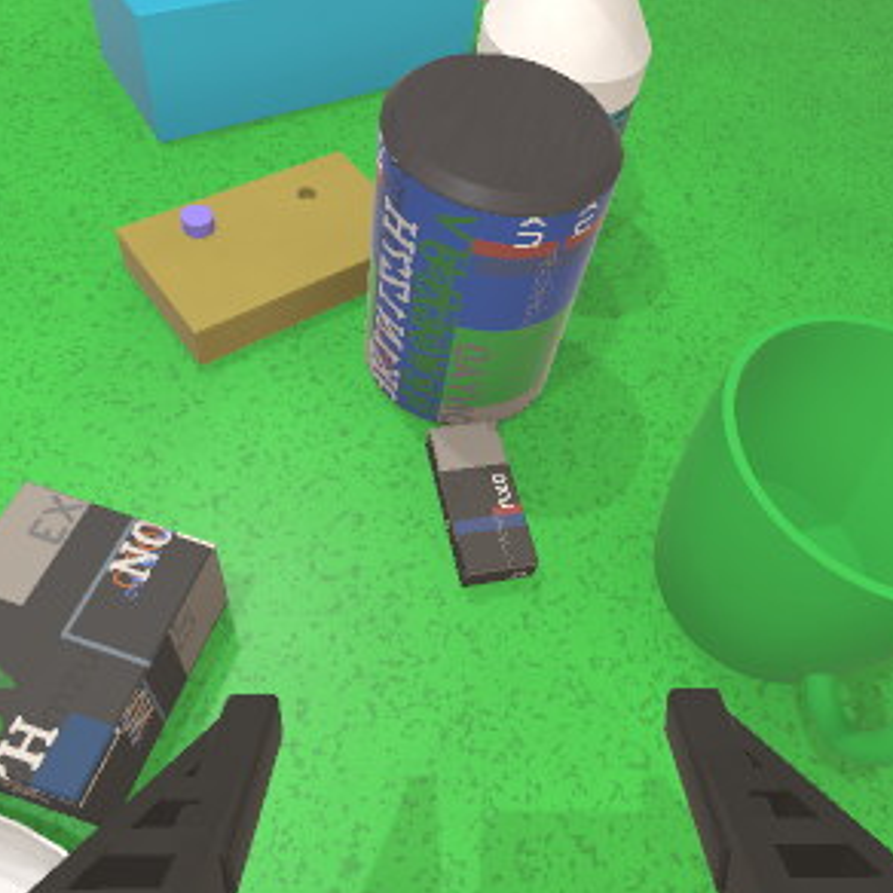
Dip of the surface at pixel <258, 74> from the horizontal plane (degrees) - 90°
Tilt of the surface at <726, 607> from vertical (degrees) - 7°
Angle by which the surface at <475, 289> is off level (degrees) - 90°
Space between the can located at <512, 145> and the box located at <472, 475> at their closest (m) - 0.004 metres
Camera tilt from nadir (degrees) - 35°
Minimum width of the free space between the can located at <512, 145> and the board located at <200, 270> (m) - 0.011 metres
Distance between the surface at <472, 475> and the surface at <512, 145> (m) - 0.110 metres
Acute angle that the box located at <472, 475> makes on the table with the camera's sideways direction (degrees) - 77°
